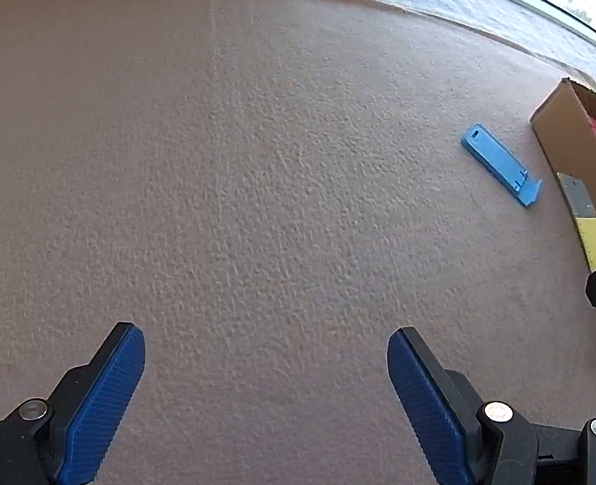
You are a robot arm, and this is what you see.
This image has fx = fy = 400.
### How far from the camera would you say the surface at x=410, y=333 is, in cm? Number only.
10.9

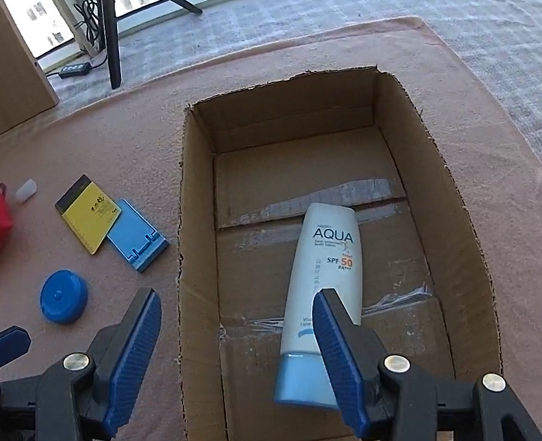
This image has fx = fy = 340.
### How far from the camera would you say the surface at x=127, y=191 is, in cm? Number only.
31.5

